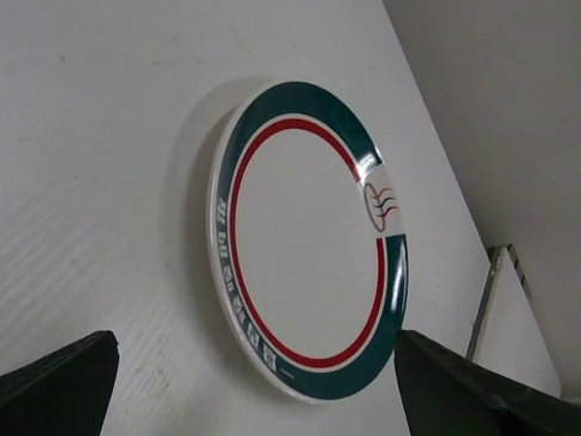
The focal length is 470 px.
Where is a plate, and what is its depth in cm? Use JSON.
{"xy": [308, 239], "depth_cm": 26.4}
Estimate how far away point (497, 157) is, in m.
0.479
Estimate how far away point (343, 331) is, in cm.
28.0
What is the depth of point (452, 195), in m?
0.449
